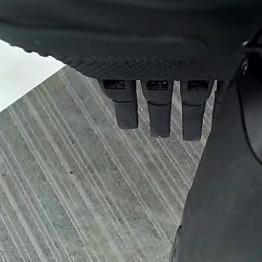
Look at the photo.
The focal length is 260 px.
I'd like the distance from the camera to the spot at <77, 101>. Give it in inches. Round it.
about 25 in
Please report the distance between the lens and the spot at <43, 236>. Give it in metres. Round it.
about 0.62 m
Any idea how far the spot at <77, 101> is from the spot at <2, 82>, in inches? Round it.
about 8 in
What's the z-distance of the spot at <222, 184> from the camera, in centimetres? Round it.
about 7 cm
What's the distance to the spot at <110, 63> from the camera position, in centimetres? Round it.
about 9 cm
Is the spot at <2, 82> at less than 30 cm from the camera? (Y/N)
N
